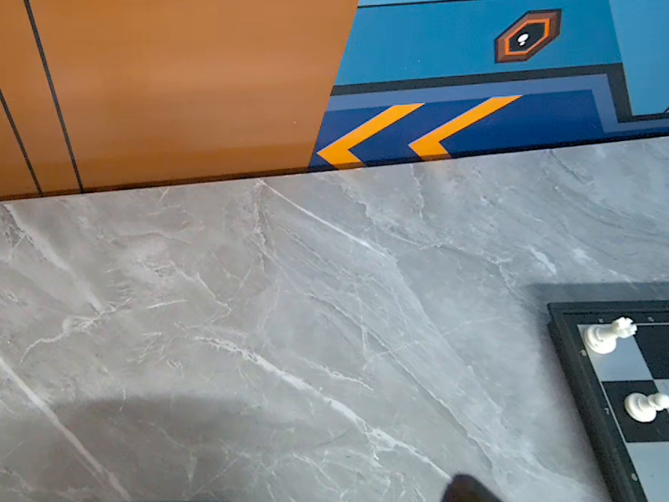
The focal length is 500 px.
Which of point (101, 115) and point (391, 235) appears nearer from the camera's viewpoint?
point (101, 115)

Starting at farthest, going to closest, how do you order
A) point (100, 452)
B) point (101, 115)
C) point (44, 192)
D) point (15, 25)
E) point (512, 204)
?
point (512, 204)
point (44, 192)
point (101, 115)
point (100, 452)
point (15, 25)

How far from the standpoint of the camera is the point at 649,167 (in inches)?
20.84

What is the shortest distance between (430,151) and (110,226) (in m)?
0.293

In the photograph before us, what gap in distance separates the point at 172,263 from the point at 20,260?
116 mm

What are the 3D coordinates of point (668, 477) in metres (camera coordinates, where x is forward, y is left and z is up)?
(0.375, -0.190, -0.125)

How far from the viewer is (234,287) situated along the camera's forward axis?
1.235ft

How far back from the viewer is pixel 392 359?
0.385 meters

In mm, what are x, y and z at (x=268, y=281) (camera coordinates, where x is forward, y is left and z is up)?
(386, 53, -21)

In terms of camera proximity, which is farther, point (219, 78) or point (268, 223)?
point (268, 223)

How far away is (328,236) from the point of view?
0.417 meters

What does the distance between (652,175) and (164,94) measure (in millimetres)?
430

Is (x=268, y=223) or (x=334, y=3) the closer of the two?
(x=334, y=3)

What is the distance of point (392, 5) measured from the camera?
33.8 cm

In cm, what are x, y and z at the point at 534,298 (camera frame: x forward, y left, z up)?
(43.8, -14.2, -3.1)

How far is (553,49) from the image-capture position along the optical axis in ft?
1.389

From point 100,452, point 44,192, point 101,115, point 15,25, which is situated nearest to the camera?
point 15,25

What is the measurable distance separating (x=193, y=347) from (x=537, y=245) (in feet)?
0.939

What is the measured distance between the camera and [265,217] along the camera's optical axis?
41.1 cm

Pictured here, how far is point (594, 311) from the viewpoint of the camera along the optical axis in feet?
1.377

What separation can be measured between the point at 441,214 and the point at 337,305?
0.123m

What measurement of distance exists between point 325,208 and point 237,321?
119 mm

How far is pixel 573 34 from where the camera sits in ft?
1.367
